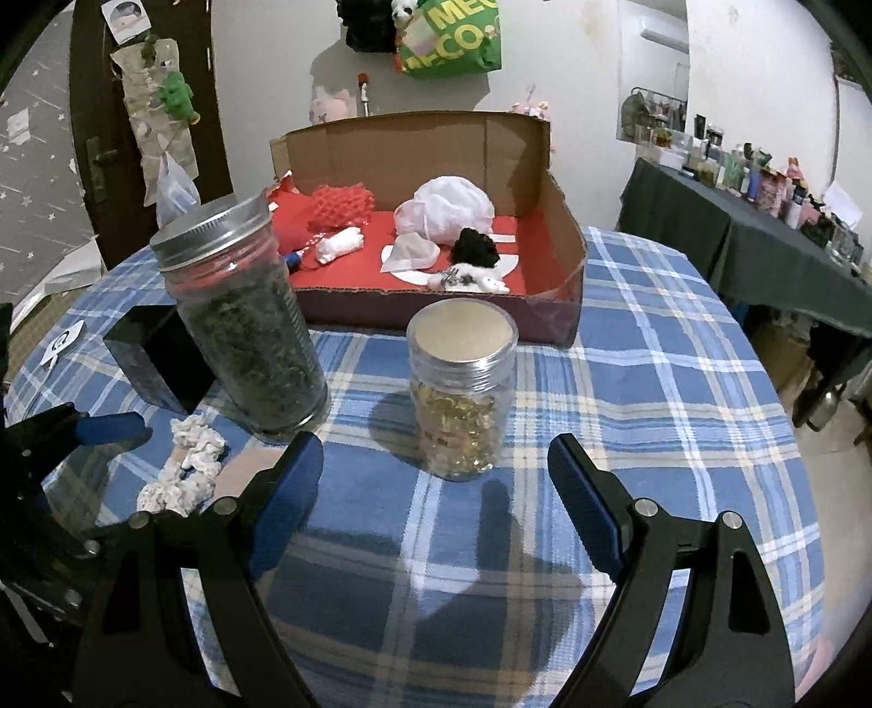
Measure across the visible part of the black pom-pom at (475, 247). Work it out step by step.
Actual span ≈ 4.0 cm
Edges: (453, 245), (497, 250)
Span in the image = √((497 − 453)² + (250 − 245)²) = 44 px
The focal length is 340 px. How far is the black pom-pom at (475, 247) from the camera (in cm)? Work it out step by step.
Distance = focal length × actual span ÷ span in the image = 340 × 4.0 ÷ 44 = 30.9 cm
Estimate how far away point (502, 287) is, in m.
0.251
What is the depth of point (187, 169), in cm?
102.3
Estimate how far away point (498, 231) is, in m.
0.375
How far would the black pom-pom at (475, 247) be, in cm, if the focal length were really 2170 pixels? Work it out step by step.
Distance = focal length × actual span ÷ span in the image = 2170 × 4.0 ÷ 44 = 197.3 cm
